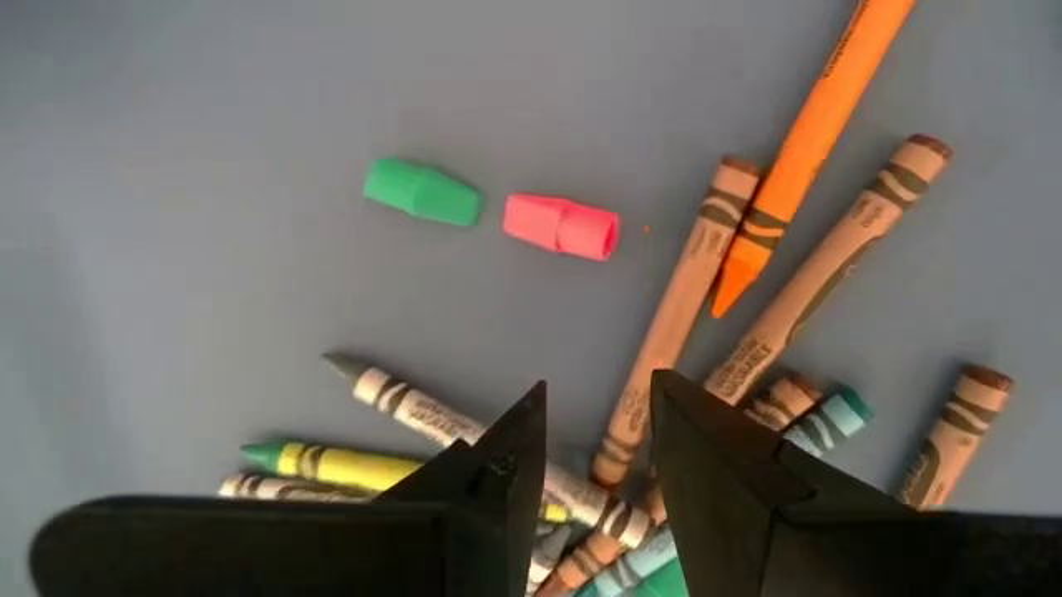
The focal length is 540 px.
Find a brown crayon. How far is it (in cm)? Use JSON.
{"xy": [974, 405], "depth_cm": 11.4}
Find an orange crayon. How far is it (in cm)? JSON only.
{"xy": [865, 40], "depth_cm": 9.9}
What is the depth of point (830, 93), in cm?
10.2
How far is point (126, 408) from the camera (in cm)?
15.3
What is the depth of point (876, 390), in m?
0.124
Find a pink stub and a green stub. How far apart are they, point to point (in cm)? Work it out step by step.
Pink stub: at (573, 229), depth: about 11.4 cm
Green stub: at (410, 188), depth: about 11.5 cm
Difference in the image plane: about 3.6 cm
Depth difference = 11.5 - 11.4 = 0.1 cm
Total distance = sqrt(difference in the image plane^2 + depth difference^2) = sqrt(3.6^2 + 0.1^2) = 3.6 cm
